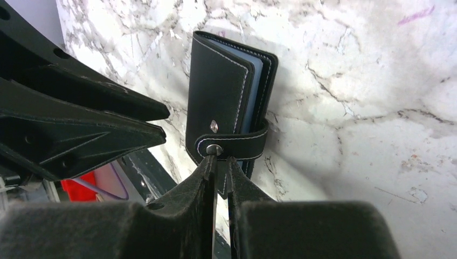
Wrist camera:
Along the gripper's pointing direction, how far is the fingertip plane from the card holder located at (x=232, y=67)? Approximately 1.4 inches.
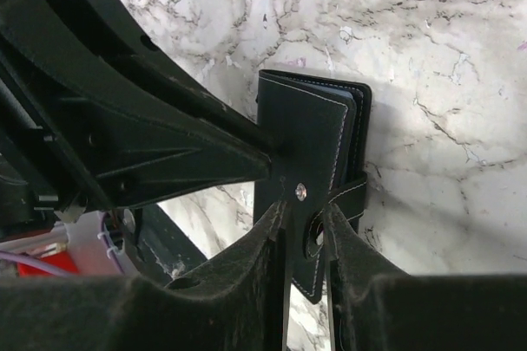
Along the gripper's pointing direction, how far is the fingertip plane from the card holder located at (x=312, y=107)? Approximately 2.2 inches.
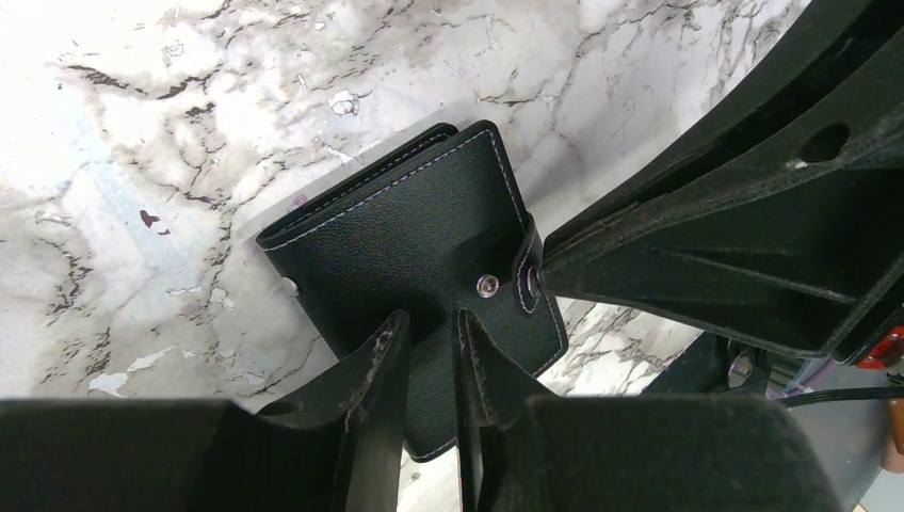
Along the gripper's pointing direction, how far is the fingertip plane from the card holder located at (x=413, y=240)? Approximately 0.7 inches.
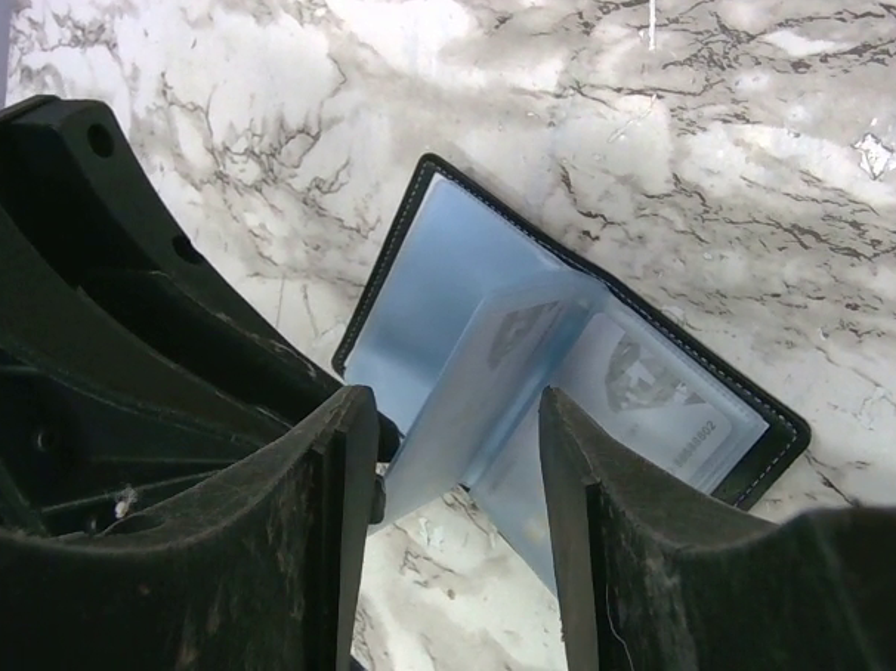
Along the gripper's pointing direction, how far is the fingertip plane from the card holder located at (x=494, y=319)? Approximately 1.1 inches.
